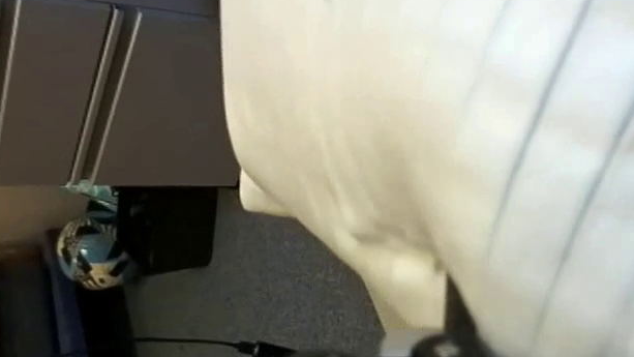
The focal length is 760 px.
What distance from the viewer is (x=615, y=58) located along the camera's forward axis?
114 mm

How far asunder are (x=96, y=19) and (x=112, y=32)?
3.2cm

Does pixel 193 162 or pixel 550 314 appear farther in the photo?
pixel 193 162

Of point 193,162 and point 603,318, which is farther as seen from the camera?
point 193,162

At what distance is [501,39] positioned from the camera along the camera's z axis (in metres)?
0.125

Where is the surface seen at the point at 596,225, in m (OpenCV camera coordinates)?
(0.045, 0.007, 0.117)

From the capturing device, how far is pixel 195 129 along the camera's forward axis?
154.7 cm

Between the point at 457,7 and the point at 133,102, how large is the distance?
1.342 m

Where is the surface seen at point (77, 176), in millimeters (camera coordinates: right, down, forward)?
(-431, 0, 1489)

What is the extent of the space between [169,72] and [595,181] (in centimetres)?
134.3

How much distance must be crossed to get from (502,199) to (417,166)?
0.023 meters

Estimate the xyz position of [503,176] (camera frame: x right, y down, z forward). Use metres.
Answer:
(0.031, -0.001, 0.125)

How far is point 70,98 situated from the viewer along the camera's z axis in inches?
53.66

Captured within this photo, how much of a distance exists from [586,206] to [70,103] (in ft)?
4.378

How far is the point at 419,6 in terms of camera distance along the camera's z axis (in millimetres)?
139

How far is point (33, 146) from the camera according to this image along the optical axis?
4.586 ft

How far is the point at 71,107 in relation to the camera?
4.515 feet

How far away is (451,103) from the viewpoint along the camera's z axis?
0.436ft

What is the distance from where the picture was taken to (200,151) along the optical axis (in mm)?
1592

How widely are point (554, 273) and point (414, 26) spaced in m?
0.052
